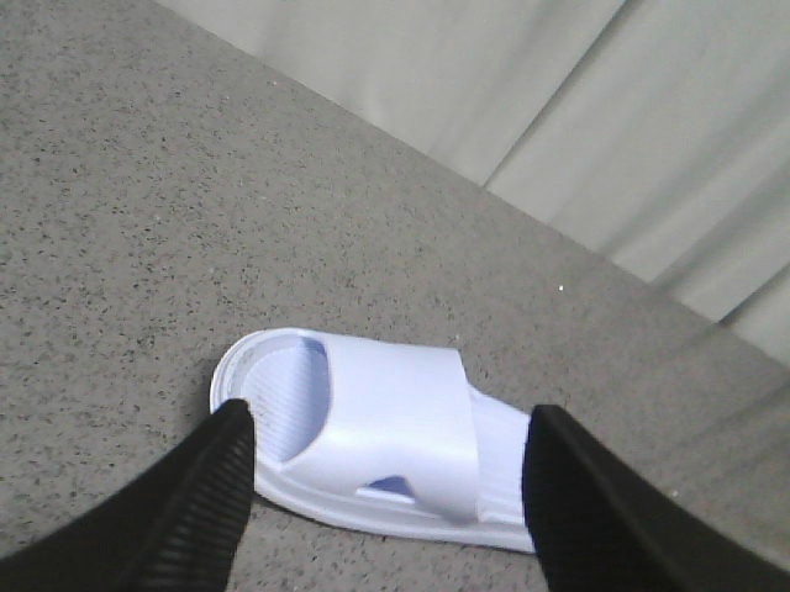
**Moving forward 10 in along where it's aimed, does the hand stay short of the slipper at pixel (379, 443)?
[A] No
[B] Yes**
A

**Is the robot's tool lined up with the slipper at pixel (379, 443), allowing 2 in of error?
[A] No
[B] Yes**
A

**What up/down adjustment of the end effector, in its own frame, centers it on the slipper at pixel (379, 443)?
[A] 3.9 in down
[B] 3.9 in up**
A

